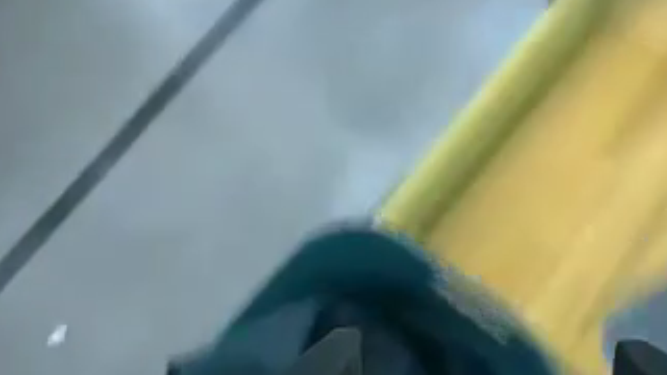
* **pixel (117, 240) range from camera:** 6.1 feet.
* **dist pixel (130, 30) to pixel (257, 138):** 2.2 feet.
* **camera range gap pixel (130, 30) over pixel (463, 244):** 5.7 feet.
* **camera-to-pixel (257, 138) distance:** 6.0 feet.
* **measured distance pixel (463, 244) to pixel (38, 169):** 6.1 feet.
